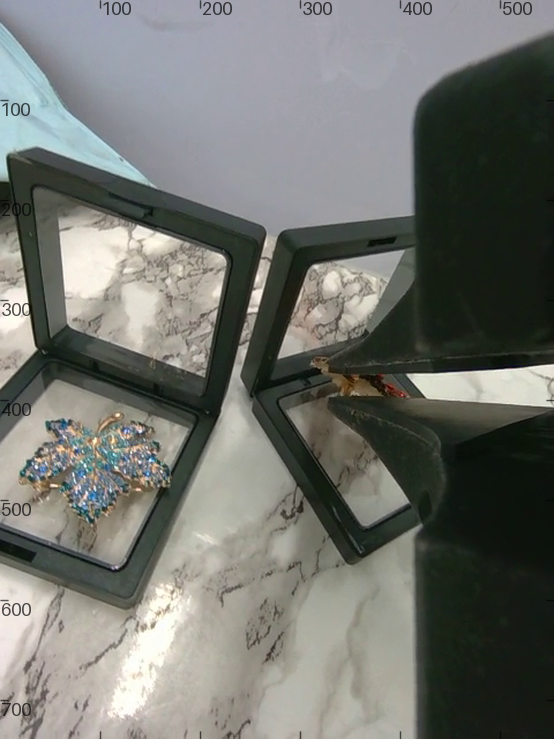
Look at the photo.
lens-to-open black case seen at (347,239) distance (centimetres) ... 13
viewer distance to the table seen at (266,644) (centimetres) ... 13
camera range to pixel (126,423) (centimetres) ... 15
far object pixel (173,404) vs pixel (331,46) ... pixel (331,46)
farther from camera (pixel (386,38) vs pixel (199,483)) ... pixel (386,38)
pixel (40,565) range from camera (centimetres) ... 12
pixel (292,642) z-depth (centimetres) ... 13
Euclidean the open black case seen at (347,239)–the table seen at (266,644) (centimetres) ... 12
